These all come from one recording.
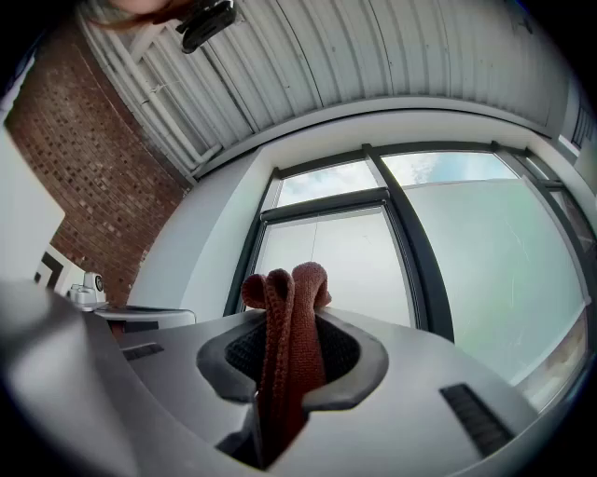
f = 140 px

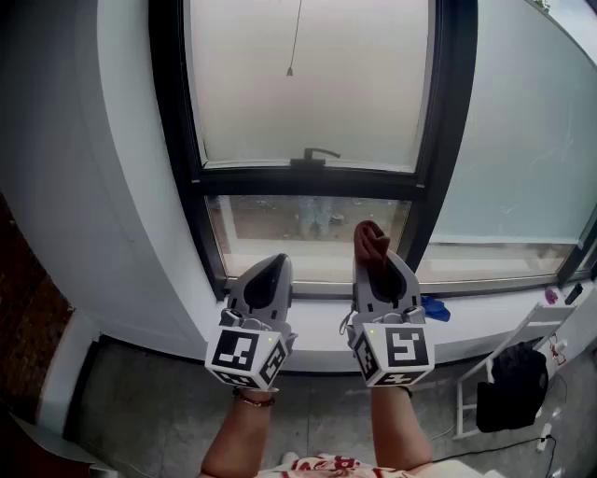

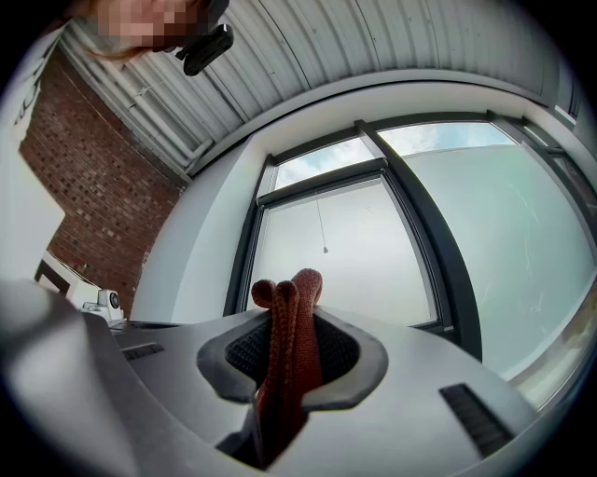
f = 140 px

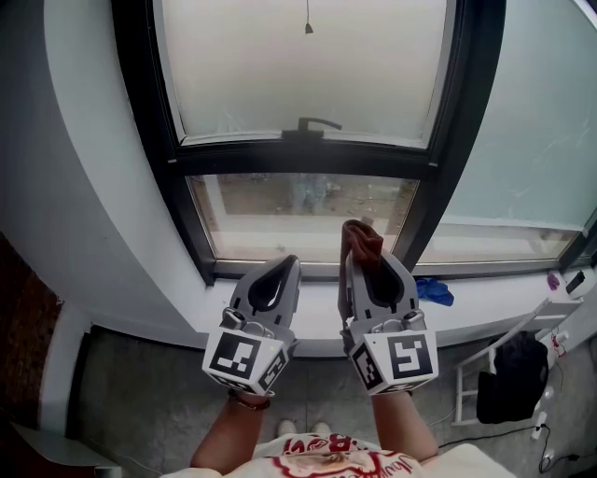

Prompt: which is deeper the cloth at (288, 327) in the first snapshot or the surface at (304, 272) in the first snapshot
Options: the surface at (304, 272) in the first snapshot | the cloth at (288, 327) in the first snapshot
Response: the surface at (304, 272) in the first snapshot

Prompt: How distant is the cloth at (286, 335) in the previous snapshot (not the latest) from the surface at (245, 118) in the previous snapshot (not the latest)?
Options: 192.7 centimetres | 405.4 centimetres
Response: 192.7 centimetres

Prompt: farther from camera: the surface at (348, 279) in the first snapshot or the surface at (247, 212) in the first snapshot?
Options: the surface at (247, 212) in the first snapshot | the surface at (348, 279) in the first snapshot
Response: the surface at (247, 212) in the first snapshot

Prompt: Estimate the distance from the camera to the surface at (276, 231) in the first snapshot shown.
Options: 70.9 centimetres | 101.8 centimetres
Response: 101.8 centimetres

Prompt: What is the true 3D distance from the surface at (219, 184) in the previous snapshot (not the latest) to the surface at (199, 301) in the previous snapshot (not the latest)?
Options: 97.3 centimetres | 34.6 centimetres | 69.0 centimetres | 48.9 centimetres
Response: 69.0 centimetres

